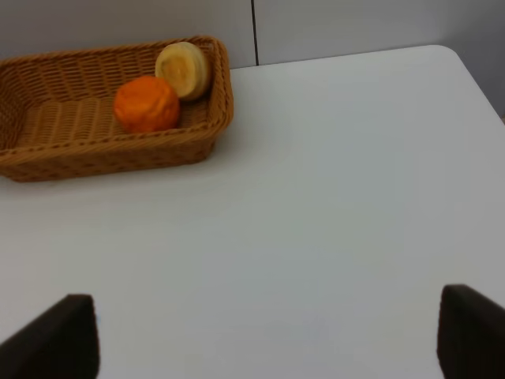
Moving straight along its axis, the tool tip reaches the level of the tan basket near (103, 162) after 0.39 m.
To center on the tan basket, the arm must translate left.
